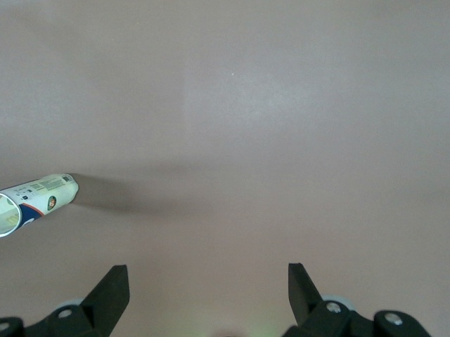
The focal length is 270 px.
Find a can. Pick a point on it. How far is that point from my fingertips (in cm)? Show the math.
Where the fingertips would meet: at (208, 268), depth ≈ 16.4 cm
Can: at (34, 201), depth ≈ 46.3 cm
Ahead = object depth - fingertip depth = 46.3 - 16.4 = 29.9 cm
Right of the fingertips ≈ -31.9 cm
Down from the fingertips ≈ -0.4 cm
Total distance = sqrt(ahead^2 + right^2 + down^2) = sqrt(29.9^2 + (-31.9)^2 + (-0.4)^2) = 43.7 cm
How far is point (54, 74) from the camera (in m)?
0.598
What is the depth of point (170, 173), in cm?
64.1
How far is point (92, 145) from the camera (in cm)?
62.4
